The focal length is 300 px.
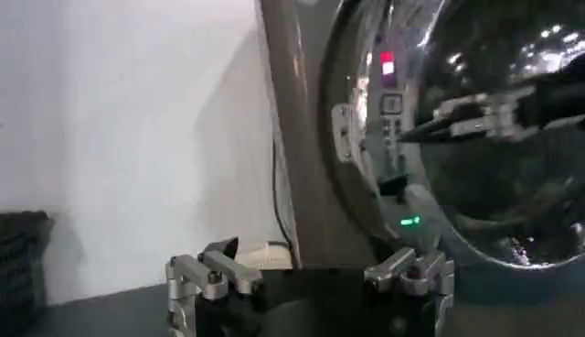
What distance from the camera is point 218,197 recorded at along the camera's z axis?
4.207 ft

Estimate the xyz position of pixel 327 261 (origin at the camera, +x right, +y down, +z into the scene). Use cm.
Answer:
(5.8, 15.1, 51.2)

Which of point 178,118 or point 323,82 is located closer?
point 323,82

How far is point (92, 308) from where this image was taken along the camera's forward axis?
4.021 ft

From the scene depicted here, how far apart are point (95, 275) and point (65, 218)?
10.60 inches

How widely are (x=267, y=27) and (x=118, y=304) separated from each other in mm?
1265

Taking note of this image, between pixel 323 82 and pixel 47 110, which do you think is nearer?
pixel 323 82

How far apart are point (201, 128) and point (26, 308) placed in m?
0.968

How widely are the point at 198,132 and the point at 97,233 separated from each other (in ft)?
1.968

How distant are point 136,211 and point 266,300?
1309mm

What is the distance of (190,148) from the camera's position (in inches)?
49.26

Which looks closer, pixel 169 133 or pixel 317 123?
pixel 317 123

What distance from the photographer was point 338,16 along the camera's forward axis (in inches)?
17.51

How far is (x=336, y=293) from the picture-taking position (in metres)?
0.132

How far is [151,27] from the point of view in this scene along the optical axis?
119.1 centimetres

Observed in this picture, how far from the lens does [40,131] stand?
46.66 inches

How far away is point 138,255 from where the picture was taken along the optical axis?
4.201ft

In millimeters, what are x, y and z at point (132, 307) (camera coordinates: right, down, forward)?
(-645, 538, 1198)

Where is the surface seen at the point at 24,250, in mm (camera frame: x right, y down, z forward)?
(-1025, 297, 1142)

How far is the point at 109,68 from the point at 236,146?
1.913ft

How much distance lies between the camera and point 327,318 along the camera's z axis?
0.114m
